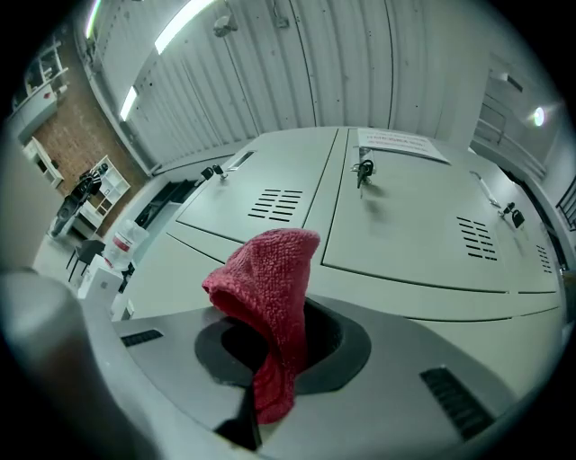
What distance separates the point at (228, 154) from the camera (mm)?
1614 mm
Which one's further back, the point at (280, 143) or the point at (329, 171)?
The point at (280, 143)
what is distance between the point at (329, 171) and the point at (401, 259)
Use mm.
169 mm
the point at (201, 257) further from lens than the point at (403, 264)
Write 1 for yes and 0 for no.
1
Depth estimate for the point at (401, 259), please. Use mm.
107 mm
